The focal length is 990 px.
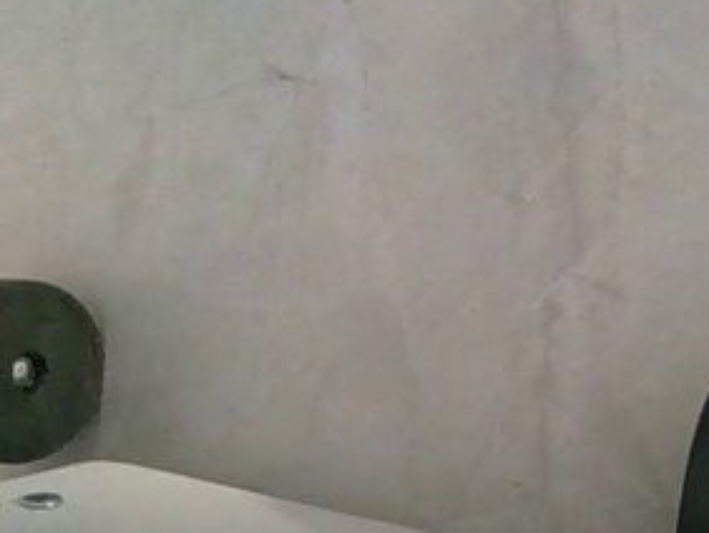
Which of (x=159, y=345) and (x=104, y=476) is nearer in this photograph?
(x=104, y=476)

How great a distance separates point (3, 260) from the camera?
36.8 centimetres

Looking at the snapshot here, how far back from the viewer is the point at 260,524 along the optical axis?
243 mm

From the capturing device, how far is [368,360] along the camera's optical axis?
0.286m

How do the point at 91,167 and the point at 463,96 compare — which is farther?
the point at 91,167

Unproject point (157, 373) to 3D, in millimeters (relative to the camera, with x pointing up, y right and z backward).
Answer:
(-35, -63, -329)

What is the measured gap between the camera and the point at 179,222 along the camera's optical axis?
324mm

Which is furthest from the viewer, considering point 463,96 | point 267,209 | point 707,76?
point 267,209

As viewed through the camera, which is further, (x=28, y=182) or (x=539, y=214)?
(x=28, y=182)

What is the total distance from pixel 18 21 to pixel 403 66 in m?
0.153

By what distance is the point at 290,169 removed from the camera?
30.2 cm

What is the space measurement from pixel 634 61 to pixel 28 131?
0.213 metres

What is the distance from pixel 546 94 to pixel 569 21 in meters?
0.019

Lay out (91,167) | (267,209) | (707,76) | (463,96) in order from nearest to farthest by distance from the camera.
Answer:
(707,76), (463,96), (267,209), (91,167)

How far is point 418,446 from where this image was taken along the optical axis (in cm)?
27.6

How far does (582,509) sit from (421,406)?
5.4 cm

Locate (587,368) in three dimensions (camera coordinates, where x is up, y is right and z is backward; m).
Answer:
(-0.026, 0.060, -0.250)

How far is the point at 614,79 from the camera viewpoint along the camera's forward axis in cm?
24.9

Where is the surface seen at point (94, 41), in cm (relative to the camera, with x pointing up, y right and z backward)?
(7.2, -8.3, -34.5)

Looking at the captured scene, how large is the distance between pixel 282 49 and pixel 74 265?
0.350 feet

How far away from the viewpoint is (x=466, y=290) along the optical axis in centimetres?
27.0

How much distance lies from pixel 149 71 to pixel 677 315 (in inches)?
7.34

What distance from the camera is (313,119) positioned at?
0.978 ft
